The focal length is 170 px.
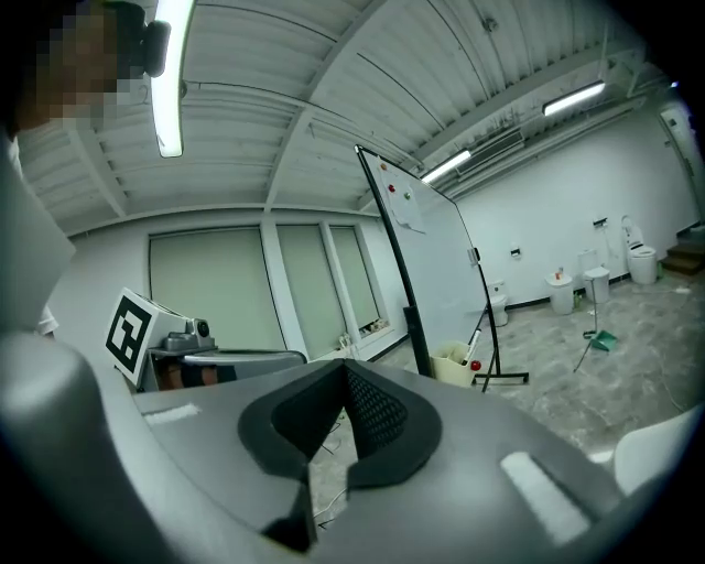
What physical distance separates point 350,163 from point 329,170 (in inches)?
12.27

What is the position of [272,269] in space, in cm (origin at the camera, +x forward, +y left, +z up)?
(217.0, 107.8, 13.8)

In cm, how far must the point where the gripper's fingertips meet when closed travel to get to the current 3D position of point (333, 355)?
262.2

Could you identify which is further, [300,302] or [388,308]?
[388,308]

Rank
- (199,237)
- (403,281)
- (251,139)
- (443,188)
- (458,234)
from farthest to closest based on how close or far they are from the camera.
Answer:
(443,188) > (199,237) > (251,139) > (458,234) > (403,281)

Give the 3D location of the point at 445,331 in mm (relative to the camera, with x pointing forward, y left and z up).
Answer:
(544, -345, -188)

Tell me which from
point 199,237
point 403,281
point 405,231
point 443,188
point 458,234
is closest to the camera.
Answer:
point 403,281

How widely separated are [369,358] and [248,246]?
2.642 m

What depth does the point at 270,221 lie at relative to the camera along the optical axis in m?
2.283

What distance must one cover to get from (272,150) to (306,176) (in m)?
0.673

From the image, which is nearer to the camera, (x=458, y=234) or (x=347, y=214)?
(x=458, y=234)

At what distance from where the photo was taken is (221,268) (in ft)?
6.331

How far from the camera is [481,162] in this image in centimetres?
201.1

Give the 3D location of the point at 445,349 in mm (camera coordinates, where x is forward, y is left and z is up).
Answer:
(481, -312, -232)

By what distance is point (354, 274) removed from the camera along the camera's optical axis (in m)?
3.175

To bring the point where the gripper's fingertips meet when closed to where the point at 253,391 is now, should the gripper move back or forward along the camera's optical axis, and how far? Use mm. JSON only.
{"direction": "back", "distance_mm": 45}

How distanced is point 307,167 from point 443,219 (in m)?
1.928

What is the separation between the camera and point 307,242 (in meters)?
2.723

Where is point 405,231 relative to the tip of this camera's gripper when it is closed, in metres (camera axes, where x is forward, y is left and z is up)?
(0.421, -0.190, 0.211)

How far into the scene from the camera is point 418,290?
1.592 ft

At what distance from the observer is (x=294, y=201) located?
2385mm

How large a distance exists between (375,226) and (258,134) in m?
2.800

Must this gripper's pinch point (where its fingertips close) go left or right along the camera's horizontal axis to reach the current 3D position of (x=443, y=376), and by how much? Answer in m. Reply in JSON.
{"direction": "right", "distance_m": 0.282}

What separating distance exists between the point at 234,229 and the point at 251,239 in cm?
30.7

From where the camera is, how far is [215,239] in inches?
76.06

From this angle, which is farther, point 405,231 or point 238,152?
point 238,152

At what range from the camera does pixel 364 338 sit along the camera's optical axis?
274.4 cm
